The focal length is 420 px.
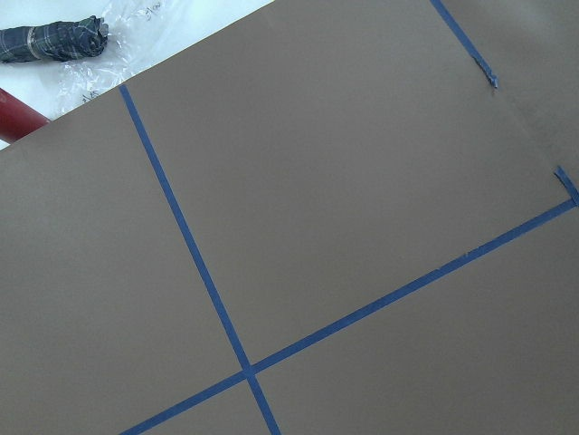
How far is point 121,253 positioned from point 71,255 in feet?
0.215

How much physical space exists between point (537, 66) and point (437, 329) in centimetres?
32.4

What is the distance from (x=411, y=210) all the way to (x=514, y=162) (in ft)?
0.412

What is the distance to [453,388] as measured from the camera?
16.80 inches

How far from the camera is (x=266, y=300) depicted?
469 millimetres

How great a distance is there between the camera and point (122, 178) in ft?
1.719

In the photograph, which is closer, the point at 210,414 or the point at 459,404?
the point at 459,404

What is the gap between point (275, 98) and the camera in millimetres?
520

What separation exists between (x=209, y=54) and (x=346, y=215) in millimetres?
276

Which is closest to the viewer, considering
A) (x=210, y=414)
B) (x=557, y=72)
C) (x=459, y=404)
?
(x=459, y=404)

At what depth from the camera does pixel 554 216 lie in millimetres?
449

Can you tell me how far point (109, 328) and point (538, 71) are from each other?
0.579 m

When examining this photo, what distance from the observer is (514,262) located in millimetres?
445

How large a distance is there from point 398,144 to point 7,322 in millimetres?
510

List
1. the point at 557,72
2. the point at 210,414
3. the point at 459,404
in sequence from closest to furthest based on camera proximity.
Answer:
the point at 459,404 < the point at 210,414 < the point at 557,72

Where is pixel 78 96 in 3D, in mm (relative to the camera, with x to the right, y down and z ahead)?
(-330, -192, 655)

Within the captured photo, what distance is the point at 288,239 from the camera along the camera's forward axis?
1.577ft

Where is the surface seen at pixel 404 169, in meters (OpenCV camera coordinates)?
(0.131, -0.057, 0.480)

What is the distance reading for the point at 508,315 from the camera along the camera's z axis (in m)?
0.434

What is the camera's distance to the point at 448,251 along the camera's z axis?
1.494ft

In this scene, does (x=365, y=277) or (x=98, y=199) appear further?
(x=98, y=199)

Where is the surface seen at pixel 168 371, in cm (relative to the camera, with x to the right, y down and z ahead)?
(-13.4, 16.7, 46.6)

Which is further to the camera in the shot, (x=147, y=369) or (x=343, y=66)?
(x=343, y=66)
